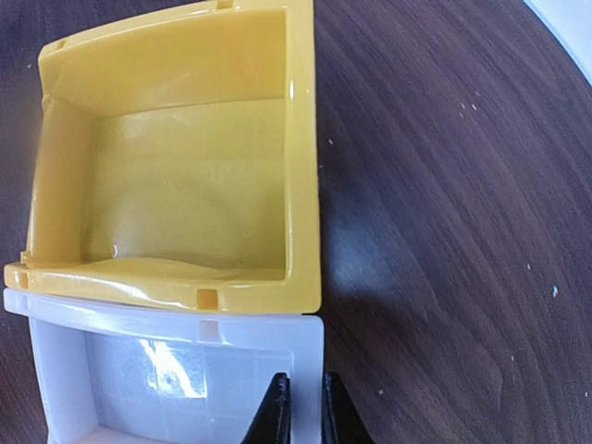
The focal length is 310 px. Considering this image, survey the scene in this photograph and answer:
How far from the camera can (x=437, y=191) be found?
17.3 centimetres

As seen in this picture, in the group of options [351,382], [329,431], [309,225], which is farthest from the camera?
[351,382]

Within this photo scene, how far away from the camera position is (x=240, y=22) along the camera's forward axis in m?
0.112

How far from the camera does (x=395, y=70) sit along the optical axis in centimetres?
18.2

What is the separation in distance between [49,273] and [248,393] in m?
0.121

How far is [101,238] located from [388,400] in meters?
0.205

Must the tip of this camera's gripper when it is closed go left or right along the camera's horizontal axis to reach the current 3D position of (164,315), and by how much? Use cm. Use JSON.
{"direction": "left", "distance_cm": 4.5}

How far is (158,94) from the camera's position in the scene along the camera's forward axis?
6.45 inches

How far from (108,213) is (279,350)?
152mm

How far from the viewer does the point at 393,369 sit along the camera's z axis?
0.163 meters

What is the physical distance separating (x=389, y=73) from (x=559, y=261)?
17.4 centimetres

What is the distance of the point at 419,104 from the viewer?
0.587 feet

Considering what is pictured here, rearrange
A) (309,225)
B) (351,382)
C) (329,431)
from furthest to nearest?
(351,382)
(309,225)
(329,431)

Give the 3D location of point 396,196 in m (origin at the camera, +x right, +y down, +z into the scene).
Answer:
(0.055, -0.013, 0.174)

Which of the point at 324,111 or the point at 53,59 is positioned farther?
the point at 324,111

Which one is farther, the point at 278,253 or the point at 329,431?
the point at 278,253

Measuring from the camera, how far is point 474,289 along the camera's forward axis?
0.166 m

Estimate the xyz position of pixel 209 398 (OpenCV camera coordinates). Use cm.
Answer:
(-5.3, 10.4, 15.8)

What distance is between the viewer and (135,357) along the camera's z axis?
0.161m

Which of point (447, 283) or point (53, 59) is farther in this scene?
point (447, 283)

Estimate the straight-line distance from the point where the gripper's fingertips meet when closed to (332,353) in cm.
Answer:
7.8

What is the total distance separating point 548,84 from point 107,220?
33.8 cm

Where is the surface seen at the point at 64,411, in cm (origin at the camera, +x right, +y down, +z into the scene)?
(-13.9, 11.2, 12.4)

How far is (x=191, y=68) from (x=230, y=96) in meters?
0.035

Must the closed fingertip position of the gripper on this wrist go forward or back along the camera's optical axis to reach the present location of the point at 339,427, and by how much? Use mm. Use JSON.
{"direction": "back", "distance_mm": 31}

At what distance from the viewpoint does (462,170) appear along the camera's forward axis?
174 mm

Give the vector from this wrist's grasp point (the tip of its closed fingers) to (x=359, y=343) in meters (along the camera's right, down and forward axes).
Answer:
(0.032, 0.015, 0.074)
